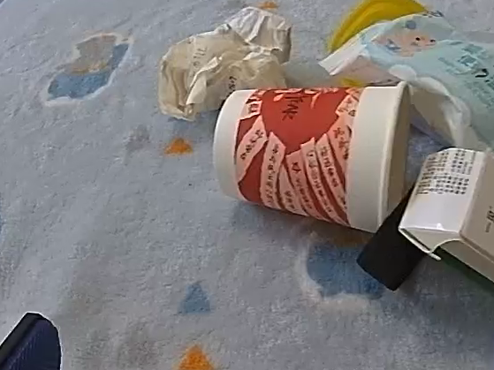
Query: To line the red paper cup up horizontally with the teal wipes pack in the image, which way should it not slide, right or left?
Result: left
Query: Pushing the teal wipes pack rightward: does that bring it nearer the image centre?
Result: no
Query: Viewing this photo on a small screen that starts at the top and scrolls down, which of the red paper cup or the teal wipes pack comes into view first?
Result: the teal wipes pack
